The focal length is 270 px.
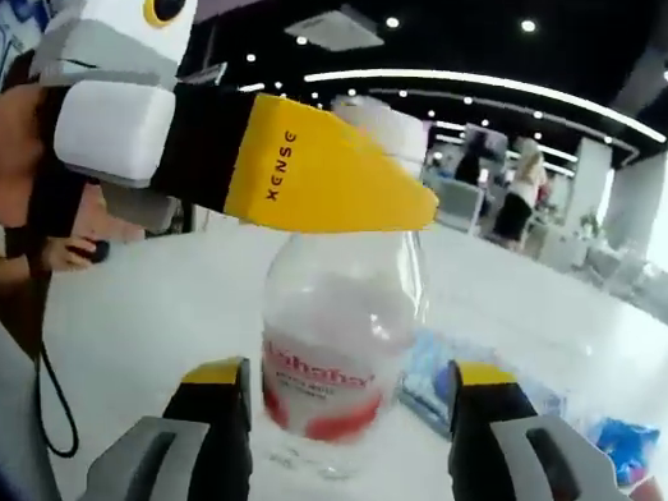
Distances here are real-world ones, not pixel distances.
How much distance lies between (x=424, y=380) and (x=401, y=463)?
0.099 metres

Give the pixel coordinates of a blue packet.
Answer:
(443, 382)

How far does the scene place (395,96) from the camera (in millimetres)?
4757

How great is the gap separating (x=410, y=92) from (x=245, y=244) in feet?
17.747

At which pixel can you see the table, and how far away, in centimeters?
[162, 326], 25.2 centimeters

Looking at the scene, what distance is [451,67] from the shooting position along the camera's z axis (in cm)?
314.3

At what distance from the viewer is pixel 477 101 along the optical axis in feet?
13.406

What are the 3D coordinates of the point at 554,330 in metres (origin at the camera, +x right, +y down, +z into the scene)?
(0.405, 0.152, 0.362)

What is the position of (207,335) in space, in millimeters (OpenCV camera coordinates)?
(-138, 92, 262)

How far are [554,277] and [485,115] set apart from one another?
501.7 cm

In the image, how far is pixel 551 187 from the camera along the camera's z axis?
12.696 ft

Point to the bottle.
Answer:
(339, 352)

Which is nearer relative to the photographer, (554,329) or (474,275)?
(554,329)

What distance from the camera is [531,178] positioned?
195.9cm

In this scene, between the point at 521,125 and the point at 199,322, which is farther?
the point at 521,125

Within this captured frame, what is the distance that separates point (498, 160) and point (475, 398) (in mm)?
3495

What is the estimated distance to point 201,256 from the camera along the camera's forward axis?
0.433m

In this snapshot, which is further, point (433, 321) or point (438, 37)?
point (438, 37)

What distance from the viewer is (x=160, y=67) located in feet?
0.281

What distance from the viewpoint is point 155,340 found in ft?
0.753
